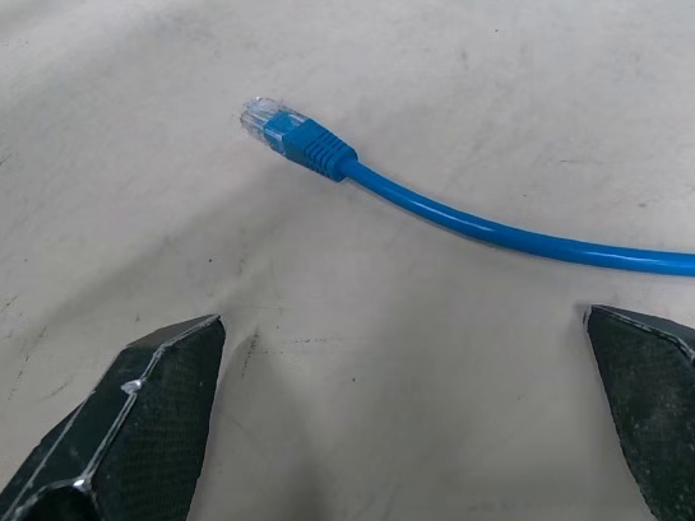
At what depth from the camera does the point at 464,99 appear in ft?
0.47

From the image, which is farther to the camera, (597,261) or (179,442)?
(597,261)

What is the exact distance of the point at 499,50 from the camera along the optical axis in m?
0.15

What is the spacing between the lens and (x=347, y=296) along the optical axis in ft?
0.37

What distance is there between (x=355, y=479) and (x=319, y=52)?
13.6 cm

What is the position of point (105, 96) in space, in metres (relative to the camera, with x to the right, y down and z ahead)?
(-0.082, -0.056, 0.173)

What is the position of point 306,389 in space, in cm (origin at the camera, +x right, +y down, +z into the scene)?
(-0.8, 2.6, 10.1)

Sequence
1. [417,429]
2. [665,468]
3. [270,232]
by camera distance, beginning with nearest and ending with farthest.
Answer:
[665,468] < [417,429] < [270,232]

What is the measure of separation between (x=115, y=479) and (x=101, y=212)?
0.10 metres

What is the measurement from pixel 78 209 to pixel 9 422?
6.1 centimetres

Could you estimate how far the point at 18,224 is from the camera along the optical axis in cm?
14.0

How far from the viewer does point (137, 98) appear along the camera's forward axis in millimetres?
170

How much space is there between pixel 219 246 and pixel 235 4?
4.86 inches

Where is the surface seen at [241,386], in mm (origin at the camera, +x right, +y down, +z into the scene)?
(-22, 26, 103)

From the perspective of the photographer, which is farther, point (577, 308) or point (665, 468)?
point (577, 308)

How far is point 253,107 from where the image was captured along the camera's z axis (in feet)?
0.50

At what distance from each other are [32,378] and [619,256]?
5.08 inches

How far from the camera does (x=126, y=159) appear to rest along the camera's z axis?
15.1 centimetres

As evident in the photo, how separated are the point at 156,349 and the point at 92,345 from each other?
48mm

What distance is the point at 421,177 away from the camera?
128 mm

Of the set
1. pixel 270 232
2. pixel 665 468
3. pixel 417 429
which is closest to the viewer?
pixel 665 468

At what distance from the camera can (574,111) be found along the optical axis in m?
0.14

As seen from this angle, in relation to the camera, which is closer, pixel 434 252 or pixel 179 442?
pixel 179 442
